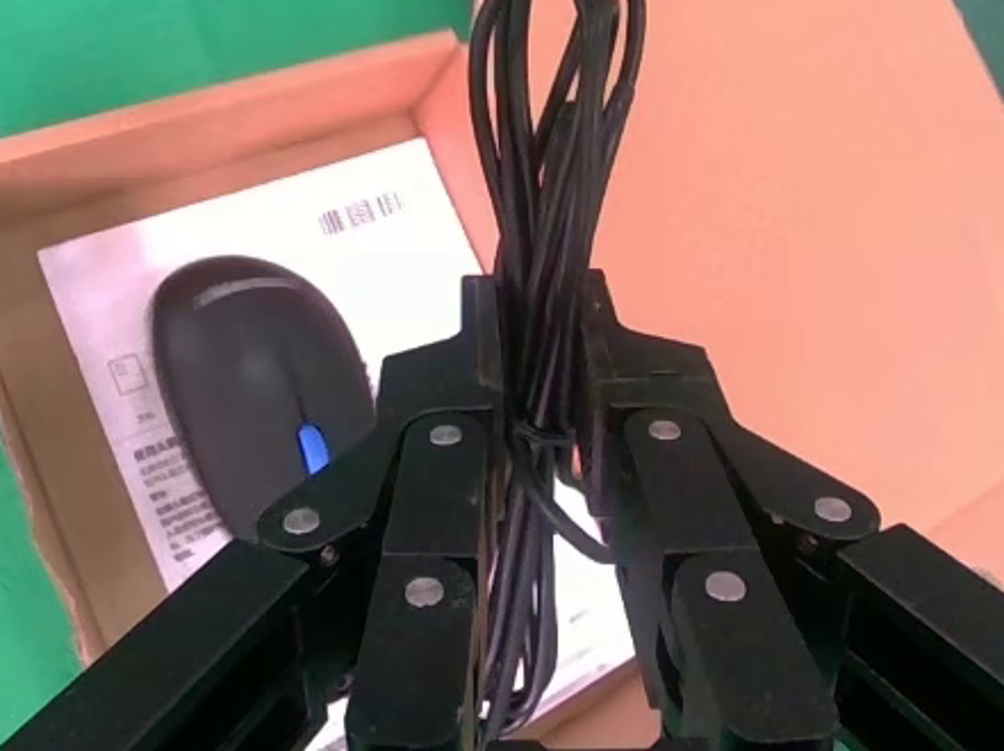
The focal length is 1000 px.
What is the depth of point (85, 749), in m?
0.07
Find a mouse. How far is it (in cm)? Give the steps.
Location: (256, 353)
Edge pixels: (173, 427), (348, 334)
Span in the image = √((348 - 173)² + (427 - 334)²) = 198 px
True span ≈ 6.4 cm
Depth = focal length × true span / span in the image = 1000 × 6.4 / 198 = 32.3 cm
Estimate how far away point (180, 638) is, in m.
0.08
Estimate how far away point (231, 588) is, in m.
0.09
